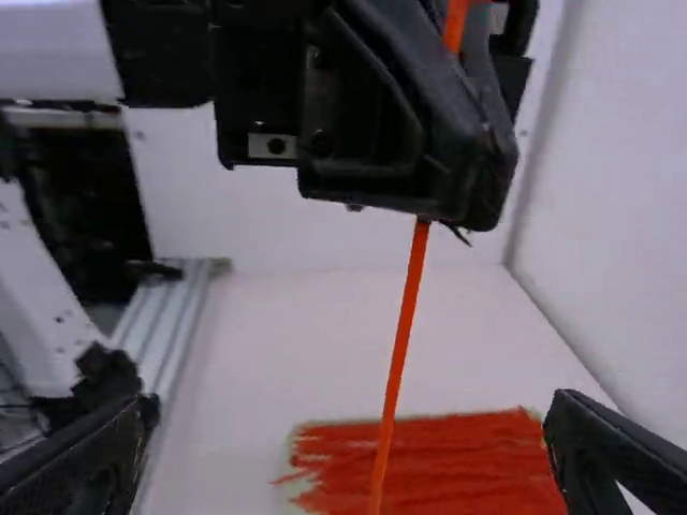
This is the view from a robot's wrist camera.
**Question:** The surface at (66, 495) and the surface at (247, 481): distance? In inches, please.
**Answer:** roughly 19.9 inches

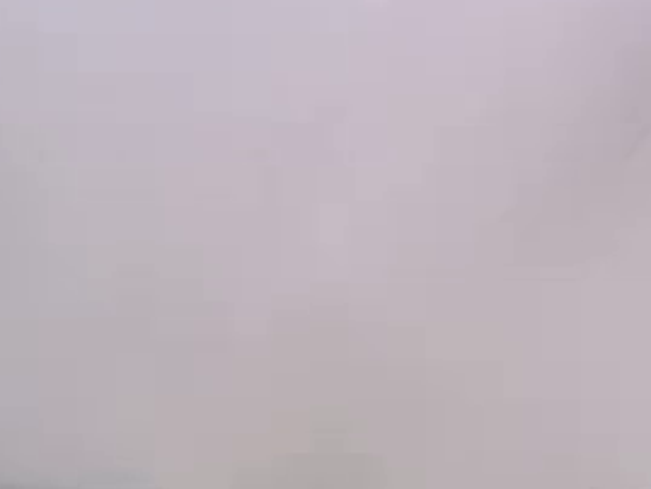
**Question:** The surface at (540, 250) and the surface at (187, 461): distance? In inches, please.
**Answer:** roughly 17.8 inches

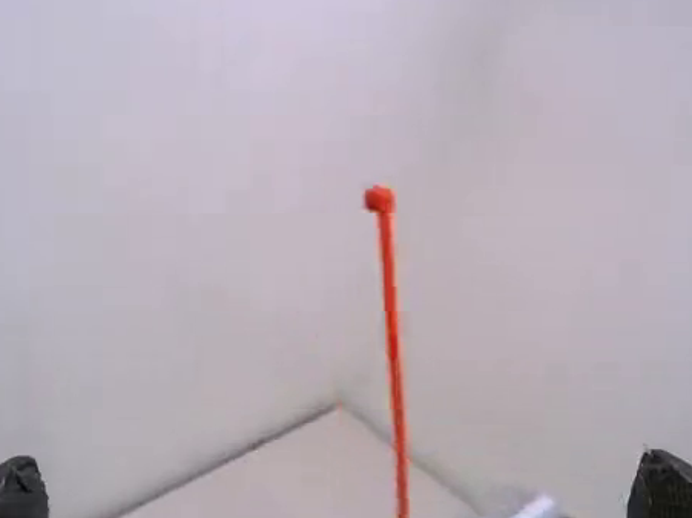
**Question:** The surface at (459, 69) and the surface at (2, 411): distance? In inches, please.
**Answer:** roughly 27.9 inches

